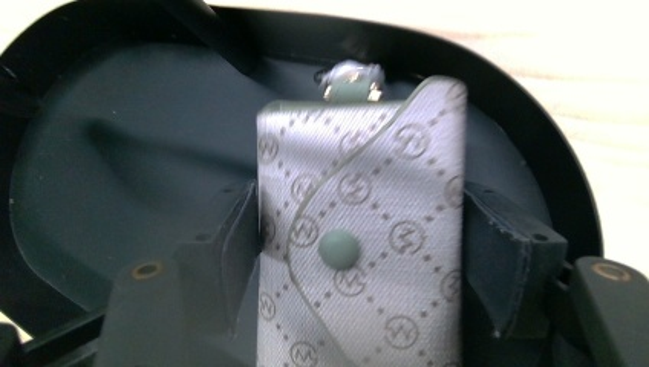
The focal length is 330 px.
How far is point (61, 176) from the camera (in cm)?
19.0
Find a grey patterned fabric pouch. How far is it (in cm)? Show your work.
Pixel: (360, 230)
Edges: (262, 223), (461, 223)
Span in pixels = 461 - 262 = 199 px
Physical span ≈ 4.9 cm
Depth = focal length * physical span / span in pixels = 330 * 4.9 / 199 = 8.1 cm
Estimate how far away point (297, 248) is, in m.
0.08
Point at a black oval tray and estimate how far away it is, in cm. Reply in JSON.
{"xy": [92, 176], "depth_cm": 18.2}
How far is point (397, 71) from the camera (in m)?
0.13
